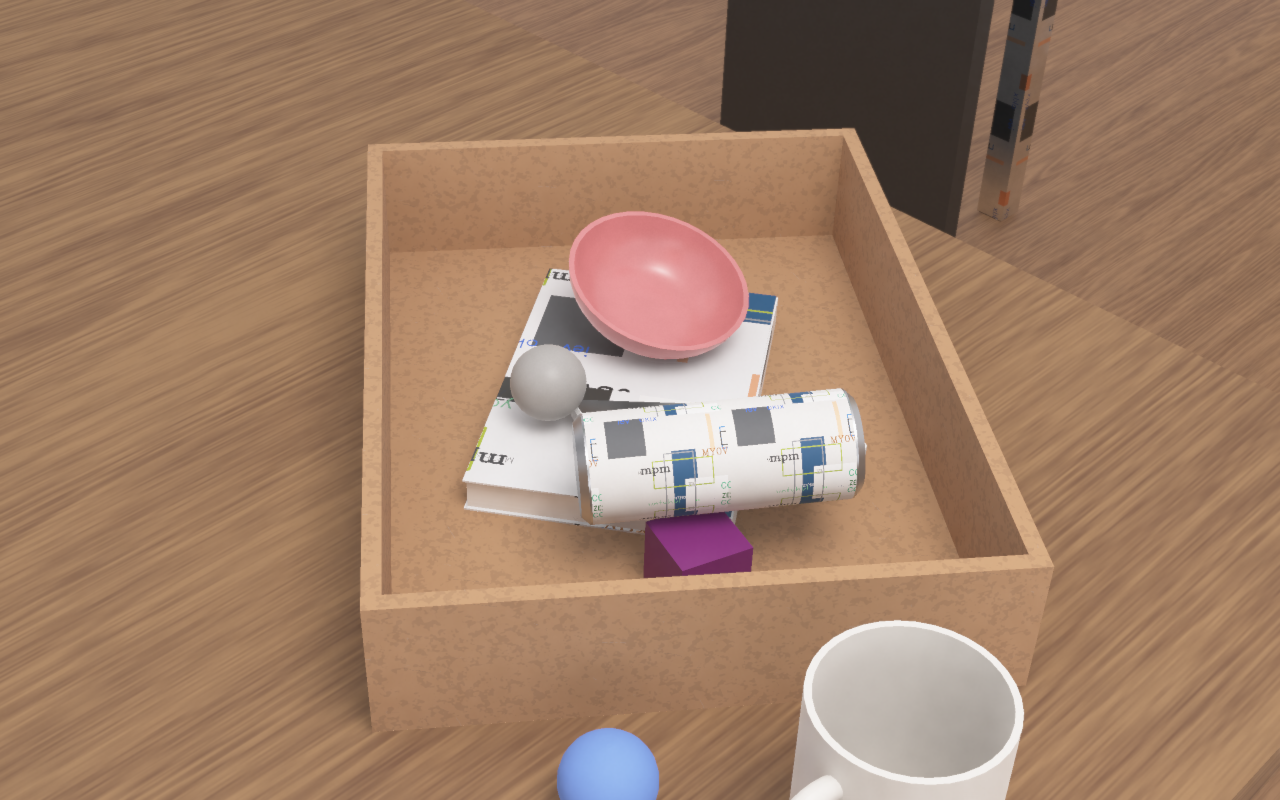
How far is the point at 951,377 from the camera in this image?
0.847 meters

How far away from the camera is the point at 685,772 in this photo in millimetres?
737

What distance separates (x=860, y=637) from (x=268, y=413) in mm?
401

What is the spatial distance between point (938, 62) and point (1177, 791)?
1.537m

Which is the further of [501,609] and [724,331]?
[724,331]

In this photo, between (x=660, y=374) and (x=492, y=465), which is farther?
(x=660, y=374)

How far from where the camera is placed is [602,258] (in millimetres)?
964

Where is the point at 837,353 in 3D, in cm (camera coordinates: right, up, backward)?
(11.5, 2.7, -98.4)

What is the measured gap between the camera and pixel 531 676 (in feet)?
2.429

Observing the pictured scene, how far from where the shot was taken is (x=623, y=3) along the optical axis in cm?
295.4

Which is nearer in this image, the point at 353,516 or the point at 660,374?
the point at 353,516

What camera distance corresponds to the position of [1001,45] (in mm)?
2862

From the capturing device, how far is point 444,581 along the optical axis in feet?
2.701

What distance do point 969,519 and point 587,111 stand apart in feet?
1.688

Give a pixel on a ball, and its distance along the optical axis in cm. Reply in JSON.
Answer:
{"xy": [548, 382], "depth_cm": 85.8}

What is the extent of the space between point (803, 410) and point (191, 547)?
31.2 cm

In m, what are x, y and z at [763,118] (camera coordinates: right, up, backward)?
(0.176, 0.402, -2.411)

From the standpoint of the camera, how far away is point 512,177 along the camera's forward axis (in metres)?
1.035
